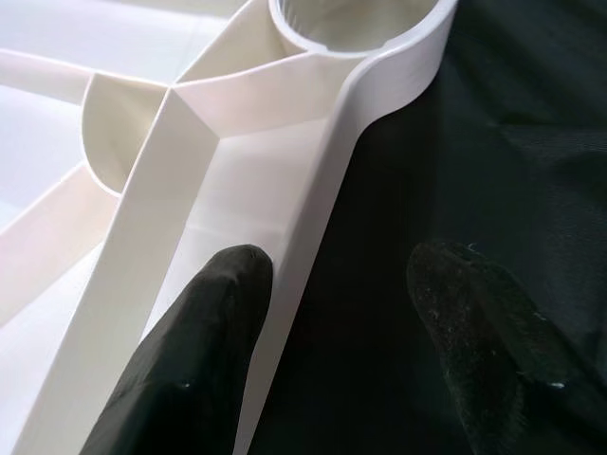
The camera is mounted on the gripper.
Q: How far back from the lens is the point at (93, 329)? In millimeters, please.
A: about 125 millimeters
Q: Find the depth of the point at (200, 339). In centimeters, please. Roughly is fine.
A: about 6 centimeters
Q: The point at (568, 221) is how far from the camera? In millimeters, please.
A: about 113 millimeters
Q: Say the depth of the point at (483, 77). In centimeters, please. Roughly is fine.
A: about 13 centimeters
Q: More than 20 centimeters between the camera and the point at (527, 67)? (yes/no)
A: no
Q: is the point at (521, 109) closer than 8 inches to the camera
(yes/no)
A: yes
